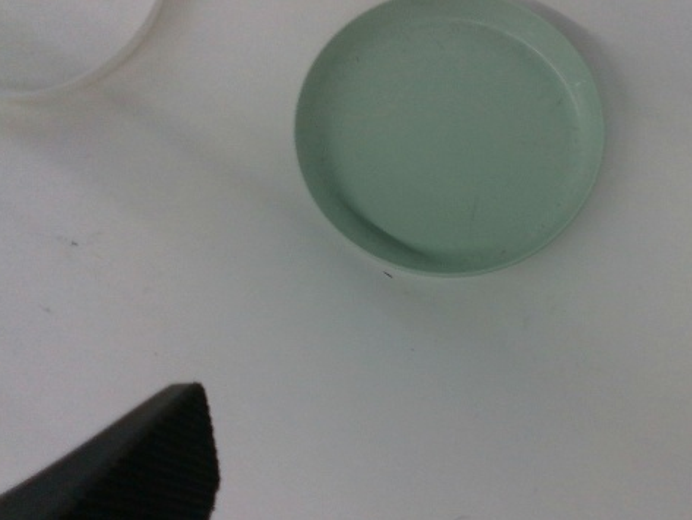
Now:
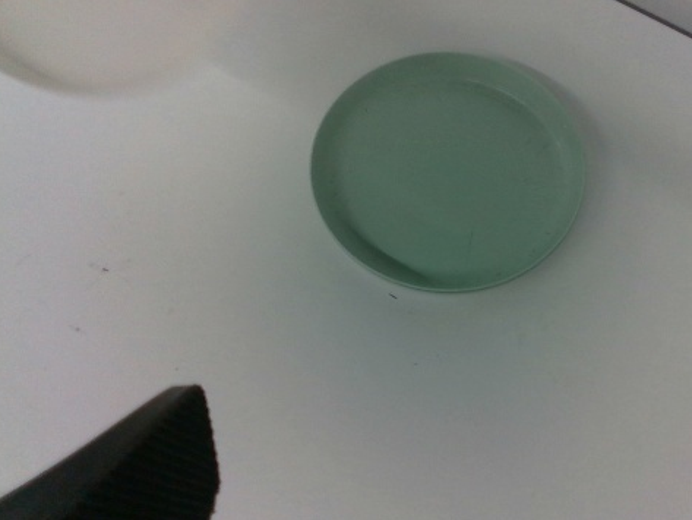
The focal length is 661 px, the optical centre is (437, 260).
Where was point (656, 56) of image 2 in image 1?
out of view
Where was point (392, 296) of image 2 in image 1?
[387, 275]
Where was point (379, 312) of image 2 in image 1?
[373, 293]
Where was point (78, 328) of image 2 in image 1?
[48, 309]
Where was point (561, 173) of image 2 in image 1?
[577, 134]
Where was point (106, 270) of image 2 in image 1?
[75, 244]
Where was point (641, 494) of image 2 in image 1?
[651, 493]
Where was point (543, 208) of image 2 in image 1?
[555, 176]
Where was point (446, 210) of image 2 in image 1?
[448, 177]
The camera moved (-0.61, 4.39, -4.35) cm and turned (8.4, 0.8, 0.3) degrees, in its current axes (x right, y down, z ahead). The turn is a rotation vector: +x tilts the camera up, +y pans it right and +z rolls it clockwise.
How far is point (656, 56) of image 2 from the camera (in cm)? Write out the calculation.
Match in image 1: out of view, so can't triangulate
Depth by eye: about 49.7 cm
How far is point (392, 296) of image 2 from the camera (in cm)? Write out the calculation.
Match in image 1: (387, 275)
Lens distortion: small
With the camera's turn undone = (387, 275) rotated by (-8.4, -0.8, -0.3) degrees = (377, 373)
Disparity in y = 373 - 296 = 77 px
Pixels from centre = 373 - 260 = 113 px
Depth = (focal length * move down - pixels from centre * move ahead) / disparity = (661 * 4.39 - 113 * (-4.35)) / 77 = (2901.79 - (-491.55)) / 77 = 3393.34 / 77 = 44.1 cm
